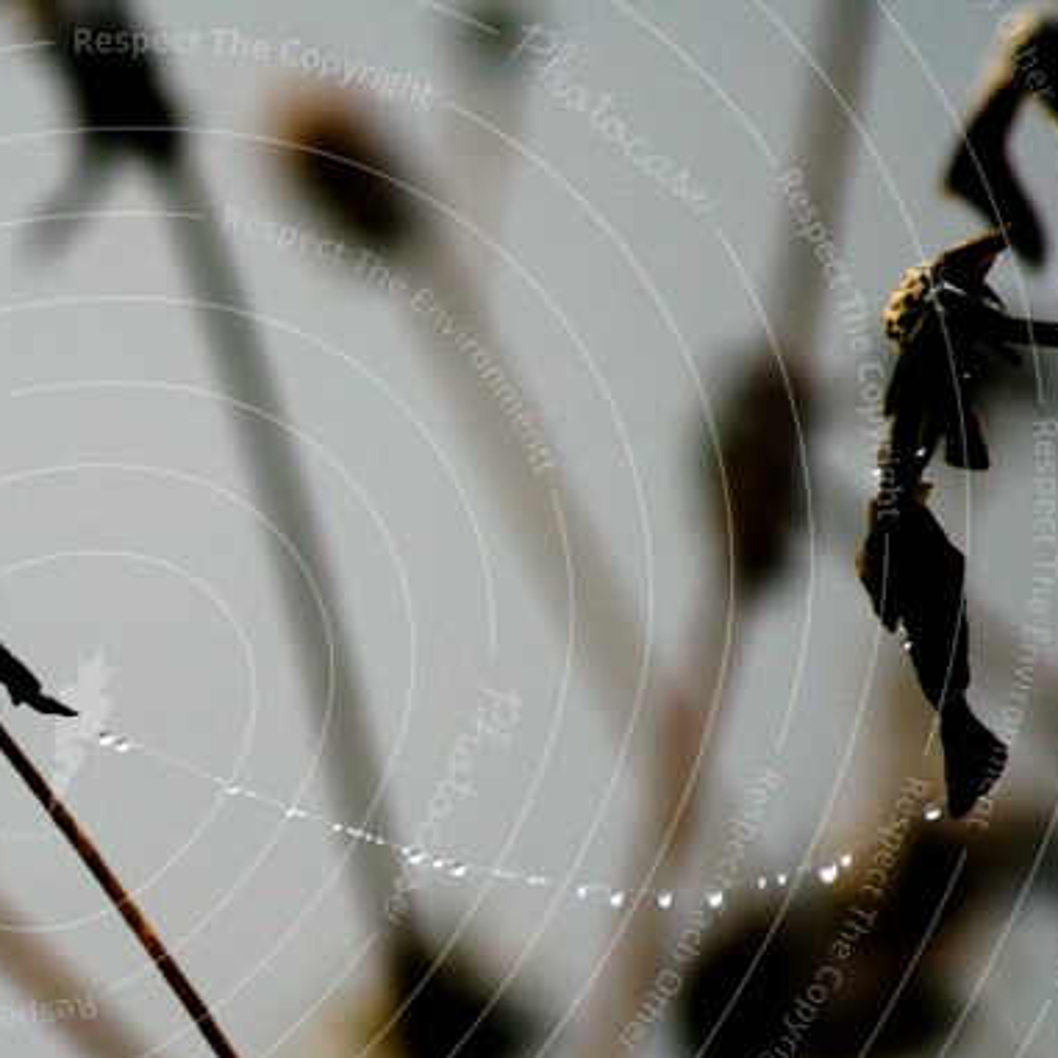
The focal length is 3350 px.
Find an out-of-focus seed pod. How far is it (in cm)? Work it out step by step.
Position in the image: (348, 170)
Edges: (295, 101), (404, 245)
Apparent span = √((404 − 295)² + (245 − 101)²) = 181 px
Real span ≈ 2.2 cm
Distance from the camera = focal length × real span ÷ apparent span = 3350 × 2.2 ÷ 181 = 40.7 cm
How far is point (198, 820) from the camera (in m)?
0.399
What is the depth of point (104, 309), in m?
0.405
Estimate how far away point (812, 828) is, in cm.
39.2
